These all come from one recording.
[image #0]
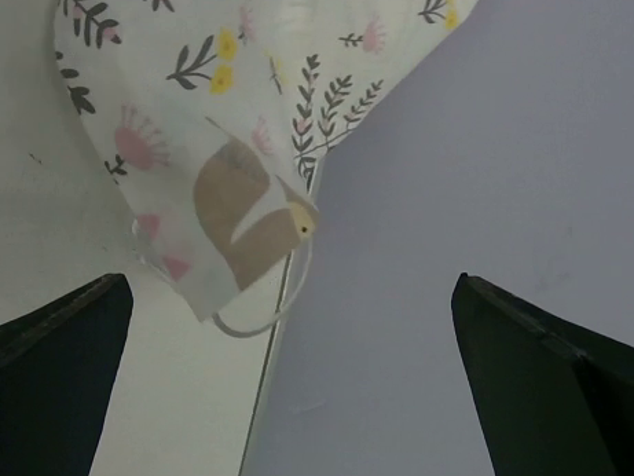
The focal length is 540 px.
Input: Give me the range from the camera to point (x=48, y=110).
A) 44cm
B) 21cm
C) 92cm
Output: B
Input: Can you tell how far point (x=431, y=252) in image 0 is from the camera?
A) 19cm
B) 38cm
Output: B
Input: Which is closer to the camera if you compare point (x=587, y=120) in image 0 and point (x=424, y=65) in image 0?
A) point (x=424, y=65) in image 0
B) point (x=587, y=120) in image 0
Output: B
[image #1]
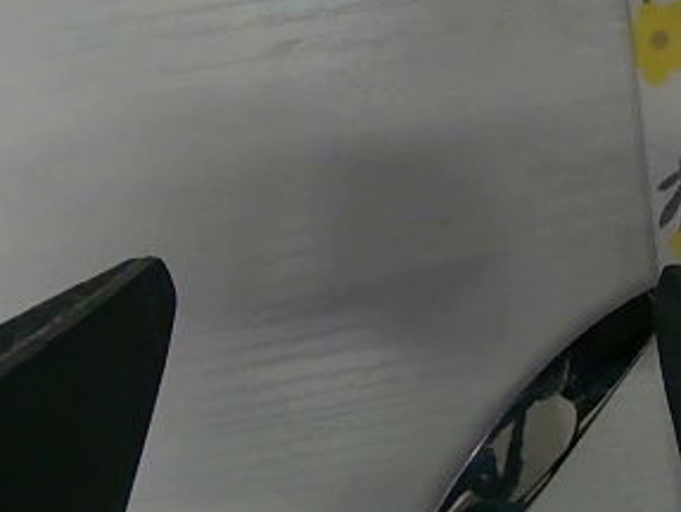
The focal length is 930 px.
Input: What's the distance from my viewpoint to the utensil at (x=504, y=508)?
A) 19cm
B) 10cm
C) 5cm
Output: A
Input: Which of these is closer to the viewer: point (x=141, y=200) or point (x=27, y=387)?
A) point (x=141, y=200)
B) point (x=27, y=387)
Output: B
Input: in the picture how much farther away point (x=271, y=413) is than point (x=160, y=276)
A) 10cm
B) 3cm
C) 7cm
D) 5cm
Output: B
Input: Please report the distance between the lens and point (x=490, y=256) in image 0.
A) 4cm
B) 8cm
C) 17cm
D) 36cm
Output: D
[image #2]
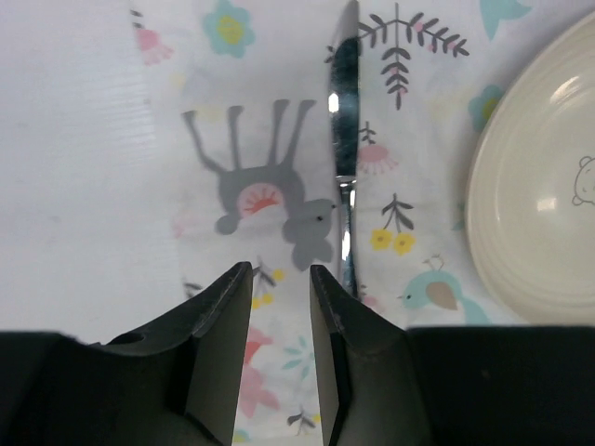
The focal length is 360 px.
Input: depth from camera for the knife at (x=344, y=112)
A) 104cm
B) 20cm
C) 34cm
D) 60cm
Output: B
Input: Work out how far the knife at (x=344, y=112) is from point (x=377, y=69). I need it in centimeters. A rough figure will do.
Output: 3cm
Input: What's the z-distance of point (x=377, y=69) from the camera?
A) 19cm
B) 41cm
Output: A
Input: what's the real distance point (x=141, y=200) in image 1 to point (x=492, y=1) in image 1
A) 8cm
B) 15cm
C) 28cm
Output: A
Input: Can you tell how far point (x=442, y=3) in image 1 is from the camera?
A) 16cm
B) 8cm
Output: A
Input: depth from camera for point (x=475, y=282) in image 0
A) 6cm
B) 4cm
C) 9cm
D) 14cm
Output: D
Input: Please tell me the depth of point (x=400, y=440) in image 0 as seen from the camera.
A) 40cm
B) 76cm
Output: A
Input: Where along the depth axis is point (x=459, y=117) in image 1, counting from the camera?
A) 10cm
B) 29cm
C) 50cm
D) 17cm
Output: D
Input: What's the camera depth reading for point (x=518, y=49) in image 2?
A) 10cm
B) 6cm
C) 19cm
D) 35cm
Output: C
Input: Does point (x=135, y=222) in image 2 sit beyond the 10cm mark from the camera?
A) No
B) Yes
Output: B
